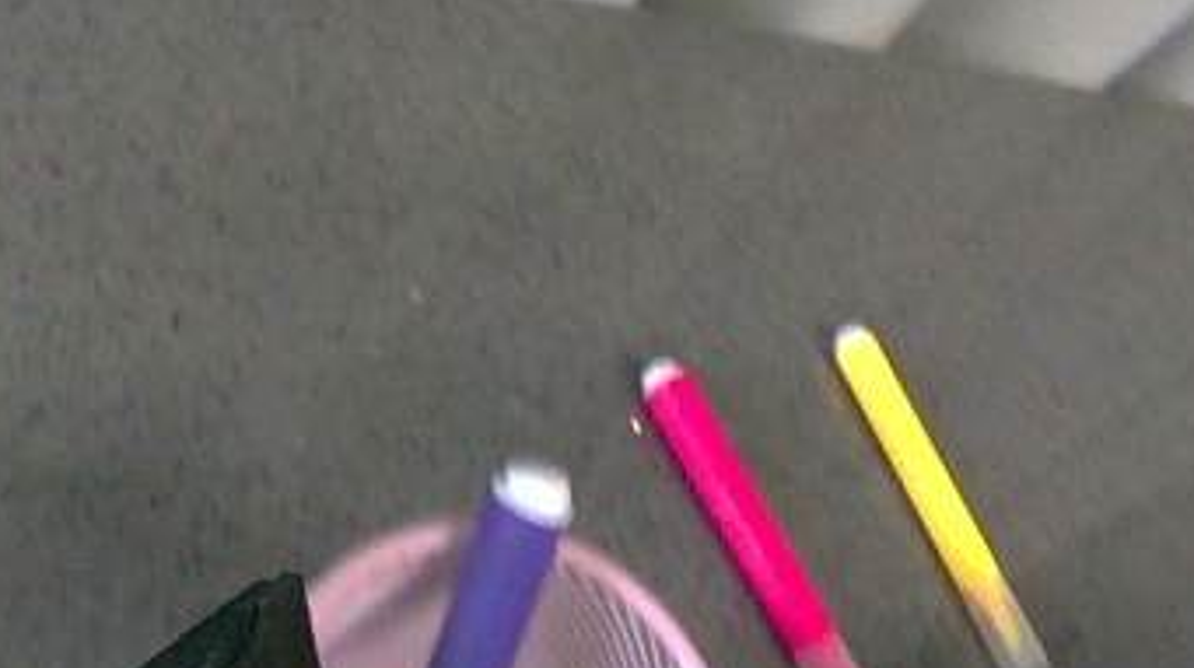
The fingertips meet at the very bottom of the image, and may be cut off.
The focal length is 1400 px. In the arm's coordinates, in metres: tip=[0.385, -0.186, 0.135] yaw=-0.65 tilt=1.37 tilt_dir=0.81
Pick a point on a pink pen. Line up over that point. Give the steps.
Pink pen: at (758, 547)
Spot straight below the gripper: below the picture
Gap right in the picture ≈ 0.121 m
Gap up in the picture ≈ 0.204 m
Picture right, in the arm's axes = (cos(yaw), sin(yaw)) = (cos(-0.65), sin(-0.65)) = (0.796, -0.605)
Picture up, in the arm's axes = (-sin(yaw), cos(yaw)) = (0.605, 0.796)
Move = gap right * picture right + gap up * picture up = 0.121 * (0.796, -0.605) + 0.204 * (0.605, 0.796) = (0.220, 0.089) m
Target = tip + move = (0.385, -0.186) + (0.220, 0.089) = (0.605, -0.097) m
Length of the move = sqrt(0.220^2 + 0.089^2) = 0.237 m
Lined up to begin with (within 0.02 m)? 0.237 >= 0.02, so no
